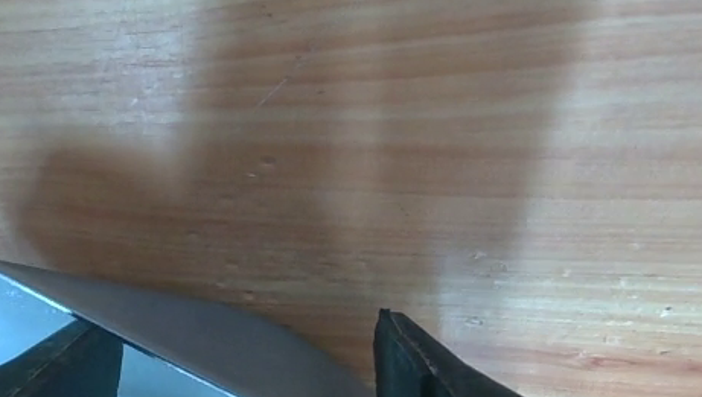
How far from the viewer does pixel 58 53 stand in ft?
0.414

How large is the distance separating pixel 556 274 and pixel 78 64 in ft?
0.362

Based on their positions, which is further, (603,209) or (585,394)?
(585,394)

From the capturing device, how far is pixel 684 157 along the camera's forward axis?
0.432ft

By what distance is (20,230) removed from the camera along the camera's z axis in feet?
0.498

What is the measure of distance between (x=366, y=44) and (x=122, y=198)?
65mm

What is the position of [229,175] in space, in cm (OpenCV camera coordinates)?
(-2.6, -0.5, 13.9)

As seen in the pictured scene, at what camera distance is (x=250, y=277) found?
0.508ft

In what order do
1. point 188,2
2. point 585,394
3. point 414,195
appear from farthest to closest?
point 585,394, point 414,195, point 188,2

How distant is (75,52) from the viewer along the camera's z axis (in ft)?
0.413

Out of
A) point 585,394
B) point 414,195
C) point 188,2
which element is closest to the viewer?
point 188,2

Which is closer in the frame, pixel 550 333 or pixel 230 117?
pixel 230 117

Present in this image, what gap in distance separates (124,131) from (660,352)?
5.18 inches

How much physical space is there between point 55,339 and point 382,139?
0.074 metres

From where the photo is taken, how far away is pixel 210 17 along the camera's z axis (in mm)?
121

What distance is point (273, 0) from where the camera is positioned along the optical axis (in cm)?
11.9

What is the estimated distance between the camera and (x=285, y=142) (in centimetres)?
13.4

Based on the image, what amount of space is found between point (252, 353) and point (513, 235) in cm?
6.2

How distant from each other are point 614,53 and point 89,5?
95 mm

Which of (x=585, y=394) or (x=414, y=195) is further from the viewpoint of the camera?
(x=585, y=394)

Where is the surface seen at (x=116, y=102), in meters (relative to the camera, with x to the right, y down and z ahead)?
(-0.048, -0.020, 0.131)

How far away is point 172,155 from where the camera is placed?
0.451ft

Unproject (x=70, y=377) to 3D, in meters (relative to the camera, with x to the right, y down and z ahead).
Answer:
(-0.050, 0.032, 0.108)
